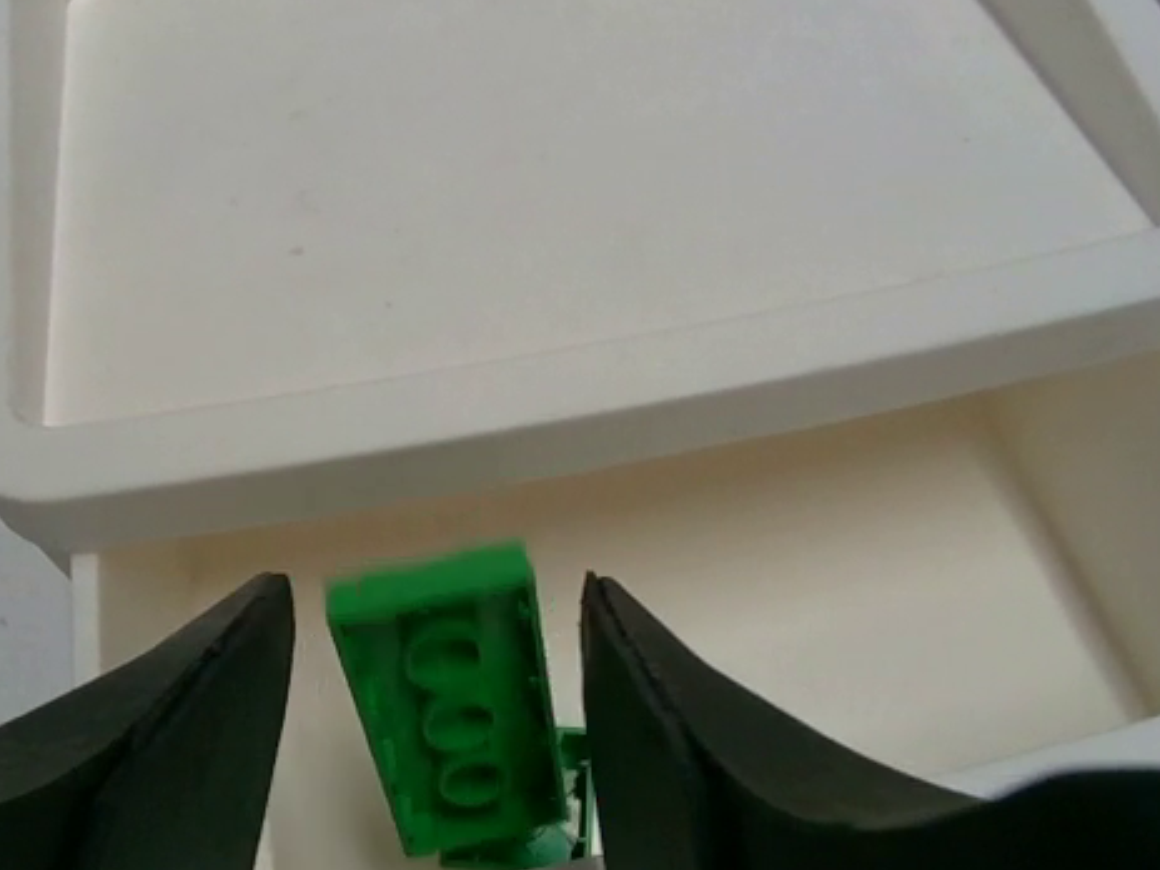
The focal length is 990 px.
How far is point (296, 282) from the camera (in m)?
0.21
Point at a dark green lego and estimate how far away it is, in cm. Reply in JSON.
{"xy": [452, 700], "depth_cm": 16.0}
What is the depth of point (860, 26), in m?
0.25
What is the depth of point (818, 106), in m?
0.23
